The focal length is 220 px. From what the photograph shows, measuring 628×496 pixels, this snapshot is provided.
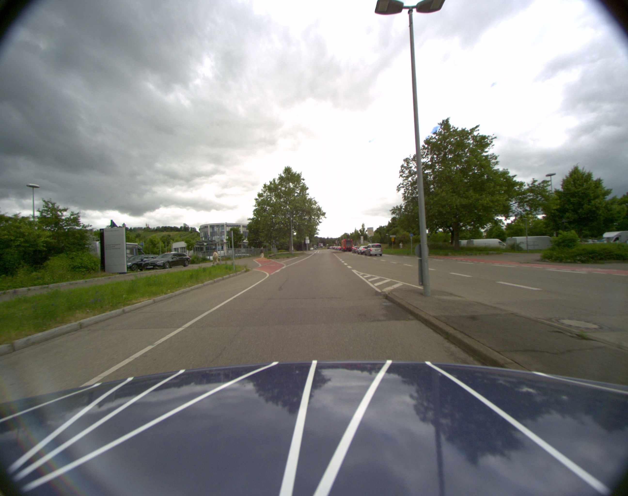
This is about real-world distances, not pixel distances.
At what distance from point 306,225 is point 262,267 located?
83.2 ft

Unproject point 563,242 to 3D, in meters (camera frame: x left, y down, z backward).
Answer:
(-17.35, -0.54, -15.42)

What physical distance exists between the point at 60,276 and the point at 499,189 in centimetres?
3418

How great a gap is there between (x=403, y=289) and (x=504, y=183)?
23.6m

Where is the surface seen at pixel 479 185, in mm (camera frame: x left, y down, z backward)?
(-18977, -7451, -25516)

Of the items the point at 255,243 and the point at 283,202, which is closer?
the point at 283,202

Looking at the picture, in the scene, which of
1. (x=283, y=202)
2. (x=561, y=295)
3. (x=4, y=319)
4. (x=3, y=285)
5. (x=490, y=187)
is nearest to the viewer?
(x=4, y=319)

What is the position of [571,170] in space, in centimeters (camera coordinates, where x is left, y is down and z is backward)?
(-3257, -1017, -2803)

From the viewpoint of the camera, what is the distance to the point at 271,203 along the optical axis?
4008 cm

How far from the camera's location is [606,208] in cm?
2548

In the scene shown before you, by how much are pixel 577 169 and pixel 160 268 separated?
48090 millimetres

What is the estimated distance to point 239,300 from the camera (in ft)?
24.6

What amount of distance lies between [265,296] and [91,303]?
15.4ft

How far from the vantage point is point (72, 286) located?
10.7 m

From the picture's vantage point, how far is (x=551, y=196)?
23.8 m

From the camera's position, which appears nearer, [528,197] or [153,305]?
[153,305]

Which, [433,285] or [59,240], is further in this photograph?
[59,240]

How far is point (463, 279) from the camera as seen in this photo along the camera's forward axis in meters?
10.1

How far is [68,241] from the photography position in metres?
13.0

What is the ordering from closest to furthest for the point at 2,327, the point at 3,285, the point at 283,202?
the point at 2,327 < the point at 3,285 < the point at 283,202

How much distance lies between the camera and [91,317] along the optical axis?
18.0ft

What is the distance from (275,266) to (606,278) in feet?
66.7

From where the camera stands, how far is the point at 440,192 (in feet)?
79.8
